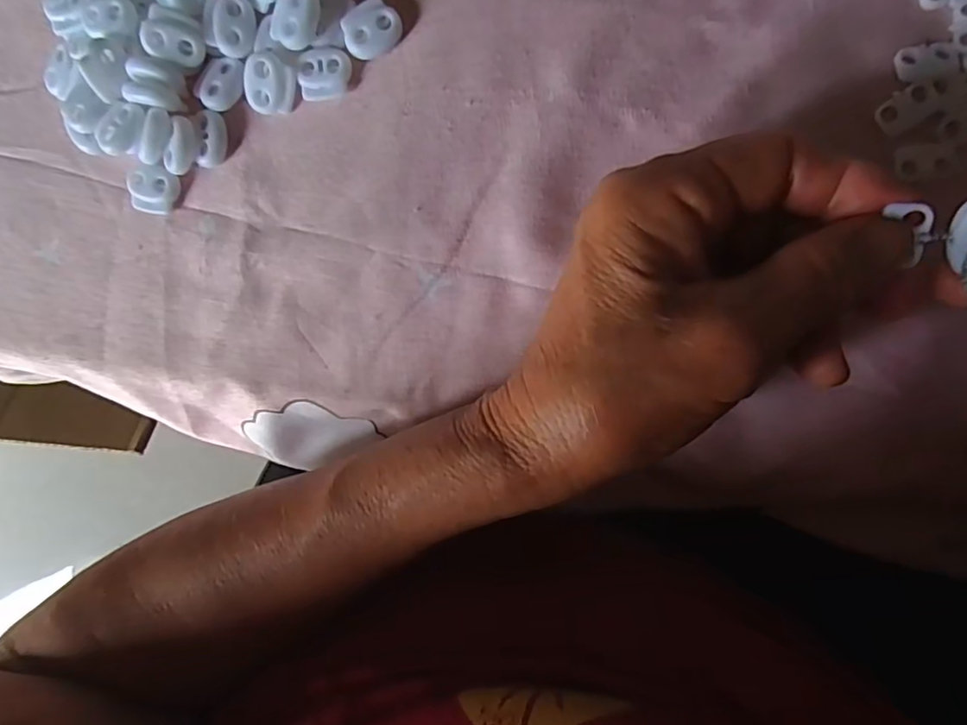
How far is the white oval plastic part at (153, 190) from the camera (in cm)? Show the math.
Opposite edges: (126, 188), (181, 188)
Physical size ≈ 2.2 cm
Size in the image = 181 - 126 = 55 px
Focal length ≈ 590 px
Distance = focal length · physical size / size in the image = 590 · 2.2 / 55 = 23.6 cm
